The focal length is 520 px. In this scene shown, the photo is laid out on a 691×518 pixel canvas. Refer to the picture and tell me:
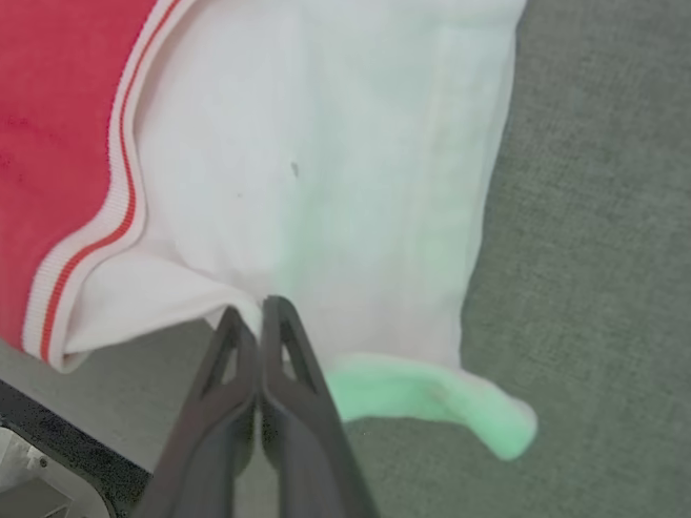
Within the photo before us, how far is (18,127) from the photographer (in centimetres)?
17.7

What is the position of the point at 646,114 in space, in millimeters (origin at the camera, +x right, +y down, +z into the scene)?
(80, -39, 155)

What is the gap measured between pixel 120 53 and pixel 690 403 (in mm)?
204

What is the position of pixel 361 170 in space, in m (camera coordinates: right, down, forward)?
(0.004, -0.027, 0.161)

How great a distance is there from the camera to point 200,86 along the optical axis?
16.9 centimetres

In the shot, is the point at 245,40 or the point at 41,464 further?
the point at 41,464

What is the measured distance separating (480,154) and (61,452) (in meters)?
0.368

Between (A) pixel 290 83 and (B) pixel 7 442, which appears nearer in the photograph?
(A) pixel 290 83

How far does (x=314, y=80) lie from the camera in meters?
0.162

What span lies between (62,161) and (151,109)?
0.036 meters

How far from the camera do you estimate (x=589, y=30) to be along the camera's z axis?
0.519ft

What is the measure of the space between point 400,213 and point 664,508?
106 mm

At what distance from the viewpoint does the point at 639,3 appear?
0.157 meters

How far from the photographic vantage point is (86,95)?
17.4cm

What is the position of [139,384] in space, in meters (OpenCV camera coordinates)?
(-0.078, 0.048, 0.188)

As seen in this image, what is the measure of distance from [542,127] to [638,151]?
0.025 meters

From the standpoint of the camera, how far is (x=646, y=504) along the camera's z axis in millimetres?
154

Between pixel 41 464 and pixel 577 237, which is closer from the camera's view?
pixel 577 237

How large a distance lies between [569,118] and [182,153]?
0.114 m

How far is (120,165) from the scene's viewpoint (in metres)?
0.162

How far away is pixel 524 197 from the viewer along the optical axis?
16.0 centimetres
